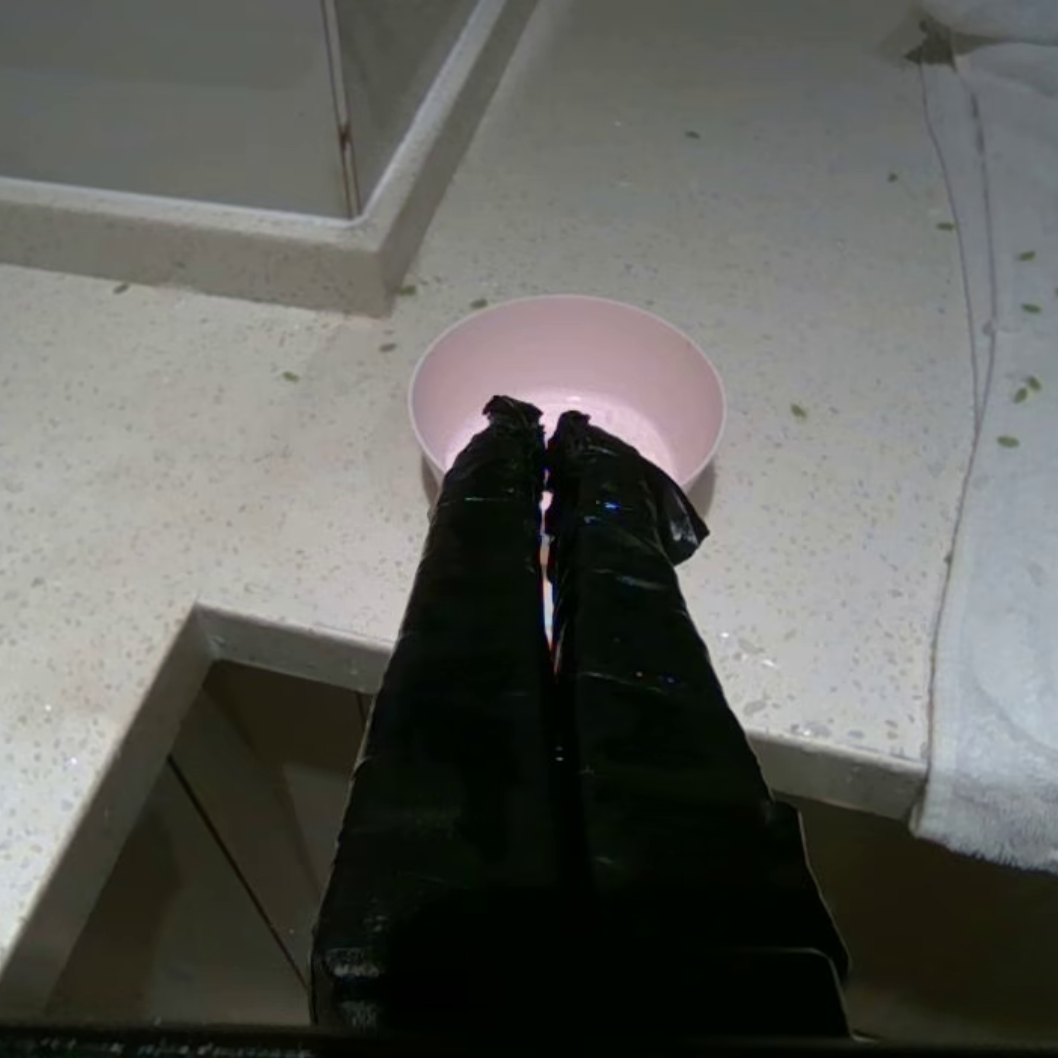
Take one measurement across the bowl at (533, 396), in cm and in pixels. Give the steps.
Actual size ≈ 12.6 cm
Endpoints: (409, 393), (725, 403)
Size in the image = √((725 − 409)² + (403 − 393)²) = 316 px
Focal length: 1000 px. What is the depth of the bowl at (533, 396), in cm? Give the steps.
Distance = focal length × actual size ÷ size in the image = 1000 × 12.6 ÷ 316 = 39.9 cm
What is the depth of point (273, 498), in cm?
42.7
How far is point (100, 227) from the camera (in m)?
0.499
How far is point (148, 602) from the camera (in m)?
0.397
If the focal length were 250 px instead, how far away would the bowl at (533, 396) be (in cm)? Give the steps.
Distance = focal length × actual size ÷ size in the image = 250 × 12.6 ÷ 316 = 10.0 cm
